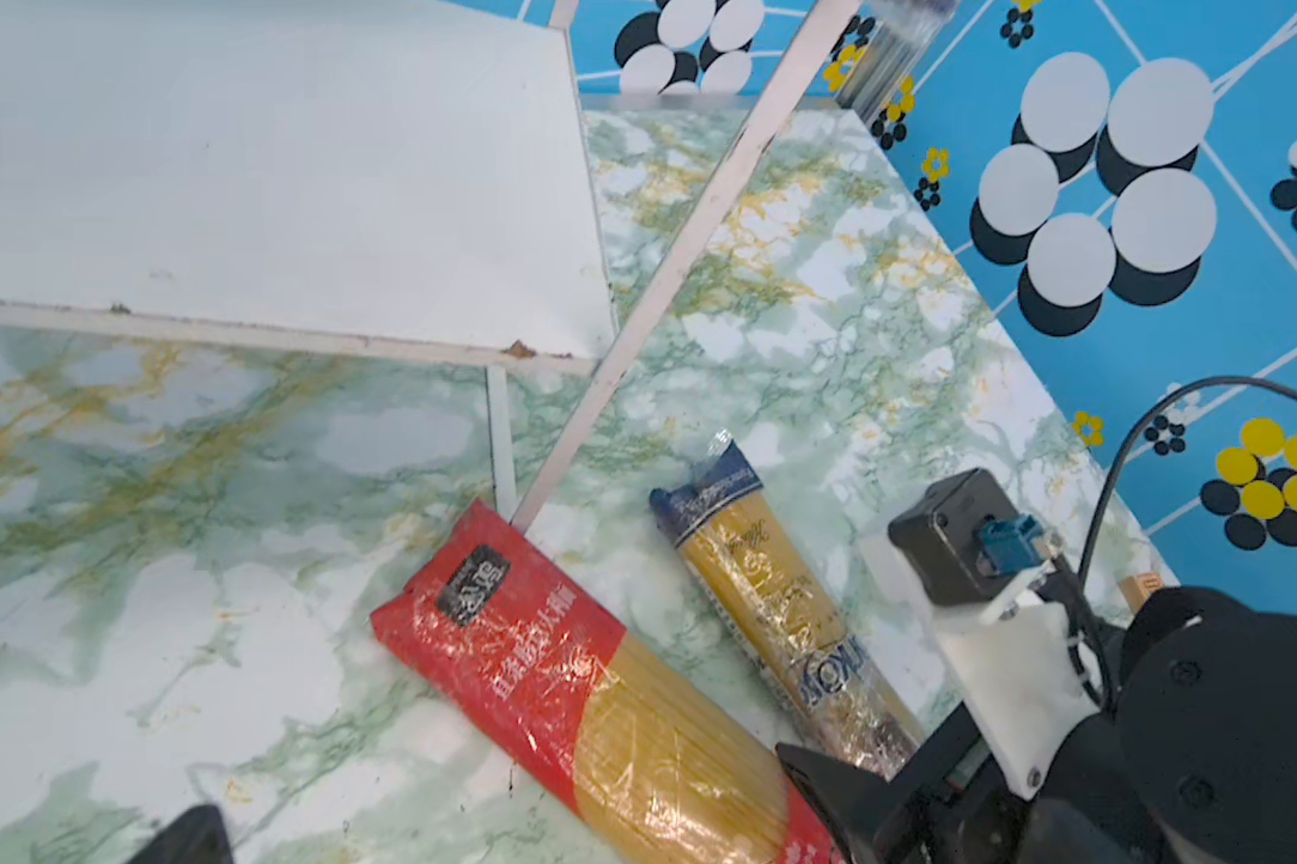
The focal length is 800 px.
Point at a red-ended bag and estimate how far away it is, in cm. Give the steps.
Location: (656, 767)
Endpoints: (610, 843), (723, 713)
Size in pixels = sqrt((723 - 610)^2 + (843 - 713)^2) = 172 px
Actual size: about 7.8 cm
Depth = focal length * actual size / size in pixels = 800 * 7.8 / 172 = 36.3 cm
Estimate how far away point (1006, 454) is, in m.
0.632
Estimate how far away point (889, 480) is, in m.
0.571
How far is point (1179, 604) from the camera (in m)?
0.215
